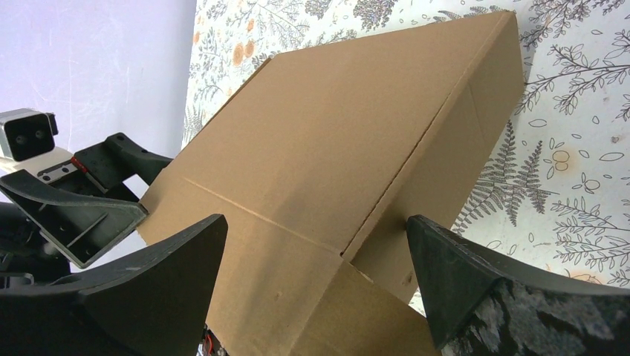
Q: how much further forward from the fingertips to the cardboard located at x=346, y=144
(in inches)
A: 1.8
Q: Looking at this frame, should the TCP go left to align with the cardboard? (Y/N)
A: N
